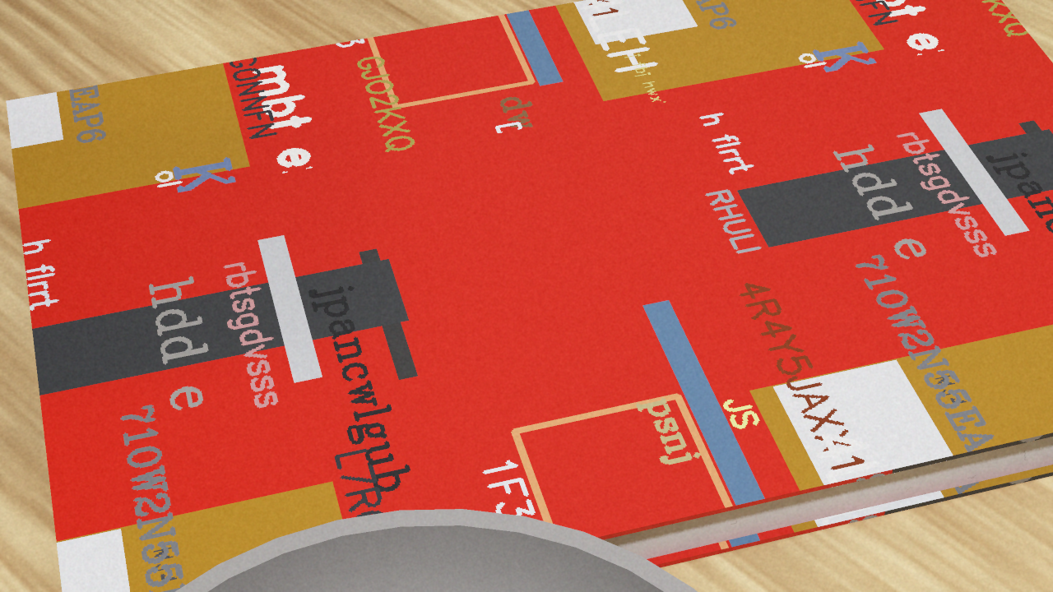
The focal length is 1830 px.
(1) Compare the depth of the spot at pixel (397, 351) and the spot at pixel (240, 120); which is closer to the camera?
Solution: spot at pixel (397, 351)
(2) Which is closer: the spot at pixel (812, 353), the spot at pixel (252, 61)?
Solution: spot at pixel (812, 353)
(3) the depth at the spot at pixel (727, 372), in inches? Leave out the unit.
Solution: 12.1
